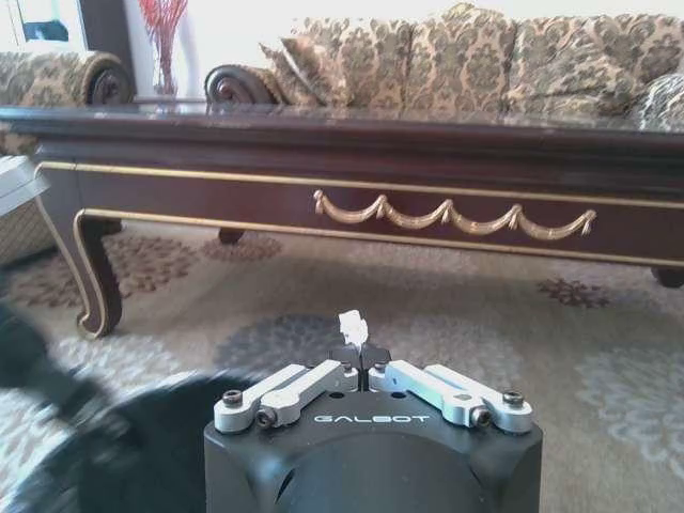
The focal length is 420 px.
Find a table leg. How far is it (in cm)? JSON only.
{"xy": [77, 232], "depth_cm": 87.6}
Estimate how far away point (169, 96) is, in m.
2.656
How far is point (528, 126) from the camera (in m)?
0.607
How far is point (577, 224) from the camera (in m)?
0.658
